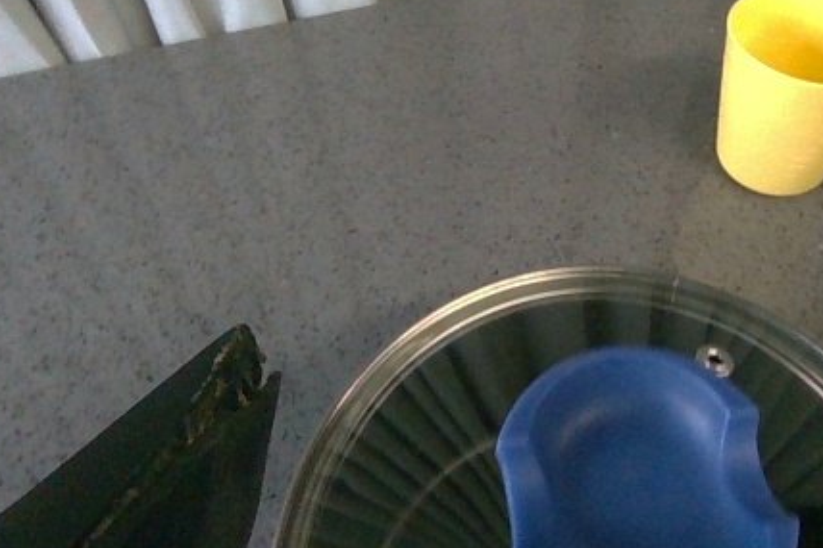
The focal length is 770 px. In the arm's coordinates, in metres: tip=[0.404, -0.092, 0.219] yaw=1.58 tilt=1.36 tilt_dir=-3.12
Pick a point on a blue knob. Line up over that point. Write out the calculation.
Blue knob: at (645, 491)
Where the gripper would land: (542, 536)
Error right in the picture ~ 0.022 m
Error up in the picture ~ 0.012 m
Picture right, in the arm's axes = (cos(yaw), sin(yaw)) = (cos(1.58), sin(1.58)) = (-0.009, 1.000)
Picture up, in the arm's axes = (-sin(yaw), cos(yaw)) = (-1.000, -0.009)
Move = error right * picture right + error up * picture up = 0.022 * (-0.009, 1.000) + 0.012 * (-1.000, -0.009) = (-0.012, 0.022) m
Target = tip + move = (0.404, -0.092) + (-0.012, 0.022) = (0.392, -0.070) m
Distance to move = sqrt((-0.012)**2 + 0.022**2) = 0.025 m
Lined up to begin with (within 0.02 m)? 0.025 >= 0.02, so no
